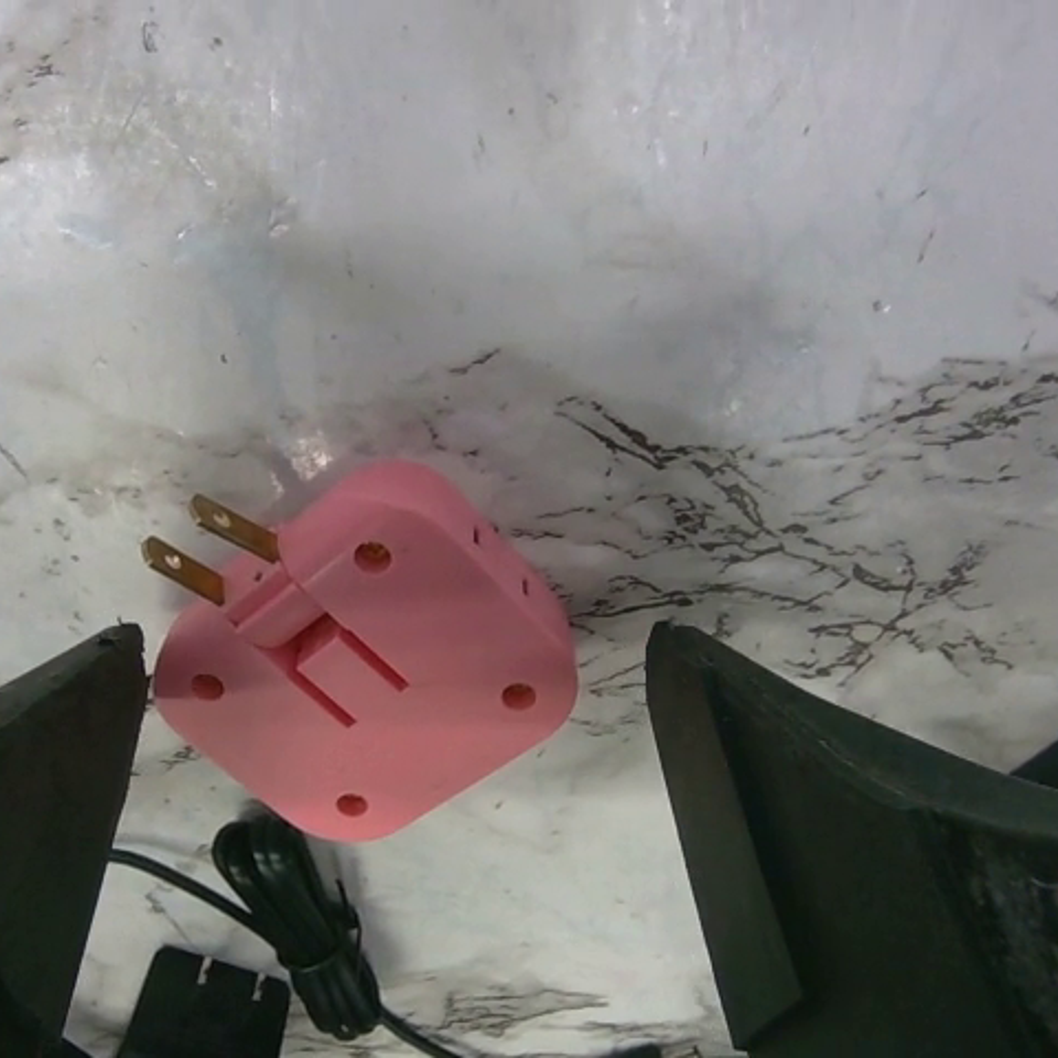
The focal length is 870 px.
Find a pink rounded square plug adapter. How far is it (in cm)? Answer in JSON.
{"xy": [378, 655], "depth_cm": 13.6}
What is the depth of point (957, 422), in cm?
13.8
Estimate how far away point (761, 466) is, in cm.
14.3
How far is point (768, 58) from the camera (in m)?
0.115
